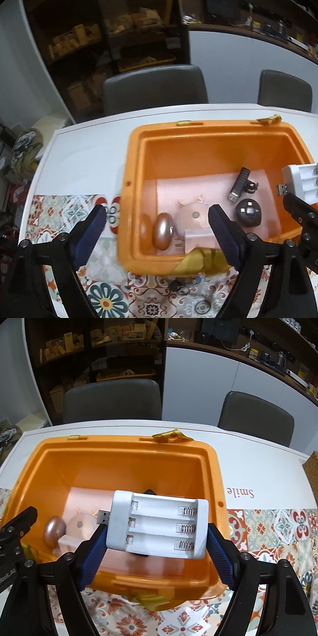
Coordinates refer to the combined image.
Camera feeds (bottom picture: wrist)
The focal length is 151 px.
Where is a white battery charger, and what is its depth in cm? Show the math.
Location: (159, 526)
Opposite edges: (154, 556), (160, 496)
Size in pixels = √((160 - 154)² + (556 - 496)²) = 60 px
Real size ≈ 4.7 cm
Distance = focal length · real size / size in pixels = 151 · 4.7 / 60 = 11.8 cm
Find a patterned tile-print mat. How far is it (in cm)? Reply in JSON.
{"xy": [276, 528], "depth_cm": 28.2}
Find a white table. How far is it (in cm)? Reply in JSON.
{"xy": [252, 445], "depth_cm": 43.6}
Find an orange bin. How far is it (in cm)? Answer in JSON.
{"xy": [213, 469], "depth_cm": 17.9}
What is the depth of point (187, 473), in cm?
24.0
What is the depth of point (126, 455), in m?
0.217
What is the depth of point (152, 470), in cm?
24.2
